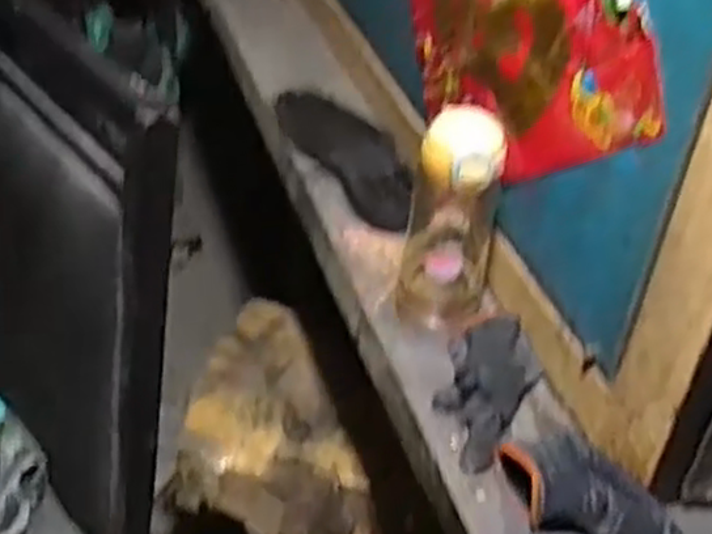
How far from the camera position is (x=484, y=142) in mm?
736

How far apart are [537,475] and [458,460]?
68 millimetres

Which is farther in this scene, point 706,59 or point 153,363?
point 153,363

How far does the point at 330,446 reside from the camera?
1066 millimetres

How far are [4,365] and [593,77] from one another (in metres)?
0.70

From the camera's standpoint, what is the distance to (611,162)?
67.2 cm

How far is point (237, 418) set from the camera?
1102mm

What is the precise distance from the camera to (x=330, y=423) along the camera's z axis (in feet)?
3.63

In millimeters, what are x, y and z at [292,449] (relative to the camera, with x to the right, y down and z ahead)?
(-72, 207, 1068)

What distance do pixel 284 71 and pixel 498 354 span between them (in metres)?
0.60

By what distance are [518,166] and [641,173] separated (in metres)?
0.16

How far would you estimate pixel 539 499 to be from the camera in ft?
2.19

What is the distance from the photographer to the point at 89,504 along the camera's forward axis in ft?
3.15

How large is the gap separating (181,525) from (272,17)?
2.502 ft

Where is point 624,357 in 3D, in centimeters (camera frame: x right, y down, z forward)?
(19.1, 6.5, 67.8)

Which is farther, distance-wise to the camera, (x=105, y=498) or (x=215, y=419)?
(x=215, y=419)

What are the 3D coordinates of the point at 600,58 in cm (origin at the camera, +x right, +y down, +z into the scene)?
(17.1, -14.6, 66.8)

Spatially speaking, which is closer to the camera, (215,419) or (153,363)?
(153,363)

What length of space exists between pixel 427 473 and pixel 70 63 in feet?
1.48

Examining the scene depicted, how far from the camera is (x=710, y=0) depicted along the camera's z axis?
55.0 centimetres

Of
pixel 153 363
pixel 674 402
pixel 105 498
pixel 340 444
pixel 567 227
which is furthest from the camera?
pixel 340 444

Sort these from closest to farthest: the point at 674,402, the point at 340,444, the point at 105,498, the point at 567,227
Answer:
the point at 674,402 < the point at 567,227 < the point at 105,498 < the point at 340,444

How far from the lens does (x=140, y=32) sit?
1928 mm
